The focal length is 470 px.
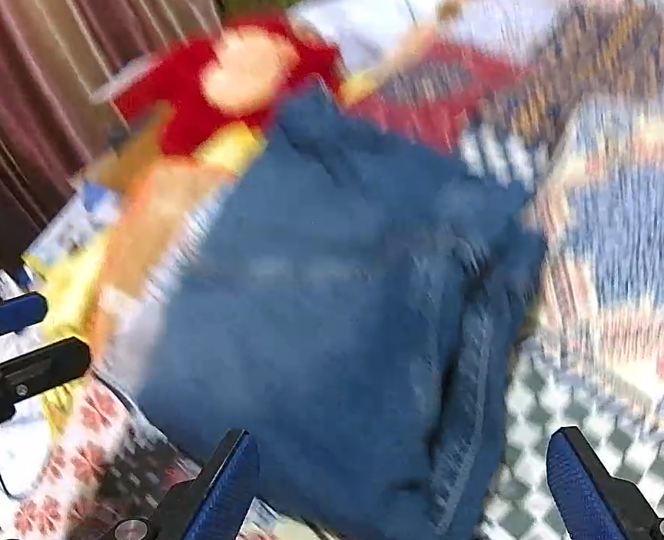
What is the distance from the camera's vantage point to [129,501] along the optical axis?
0.308m

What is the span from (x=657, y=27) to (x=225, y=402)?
2.019 ft

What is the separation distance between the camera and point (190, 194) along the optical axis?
1.417 feet

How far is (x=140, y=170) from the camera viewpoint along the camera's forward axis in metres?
0.760

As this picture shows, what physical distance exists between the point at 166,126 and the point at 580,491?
65.9cm

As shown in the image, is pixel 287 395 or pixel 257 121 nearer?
pixel 287 395

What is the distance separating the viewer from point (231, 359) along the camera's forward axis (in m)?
0.267

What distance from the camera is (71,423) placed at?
1.411 feet

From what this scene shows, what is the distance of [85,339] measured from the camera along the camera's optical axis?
0.432 m

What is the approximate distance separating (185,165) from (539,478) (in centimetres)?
41.3

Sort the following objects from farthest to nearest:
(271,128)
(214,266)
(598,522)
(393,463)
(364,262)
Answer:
1. (271,128)
2. (214,266)
3. (364,262)
4. (393,463)
5. (598,522)

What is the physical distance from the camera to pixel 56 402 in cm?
46.5

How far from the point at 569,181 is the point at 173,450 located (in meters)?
0.377

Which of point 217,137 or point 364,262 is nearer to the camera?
point 364,262

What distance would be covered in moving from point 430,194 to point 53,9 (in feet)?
5.471

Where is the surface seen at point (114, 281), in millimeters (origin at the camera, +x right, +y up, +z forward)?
(-211, -7, 423)

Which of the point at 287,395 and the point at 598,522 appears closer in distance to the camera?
the point at 598,522

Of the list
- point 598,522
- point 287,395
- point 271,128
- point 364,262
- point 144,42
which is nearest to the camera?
point 598,522

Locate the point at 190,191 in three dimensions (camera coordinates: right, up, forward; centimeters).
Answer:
(-13.6, 7.6, 43.4)

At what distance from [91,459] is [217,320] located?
0.227 m

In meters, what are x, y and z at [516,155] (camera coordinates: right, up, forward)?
(0.158, 0.103, 0.381)

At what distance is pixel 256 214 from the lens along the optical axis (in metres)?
0.357

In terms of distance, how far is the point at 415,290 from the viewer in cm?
22.3
